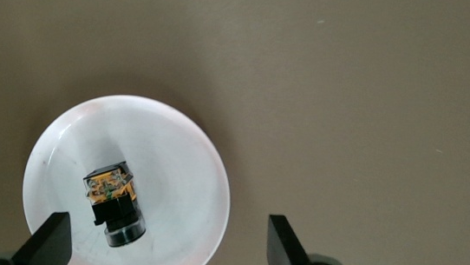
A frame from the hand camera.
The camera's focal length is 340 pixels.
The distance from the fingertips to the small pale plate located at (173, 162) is 0.143 m.
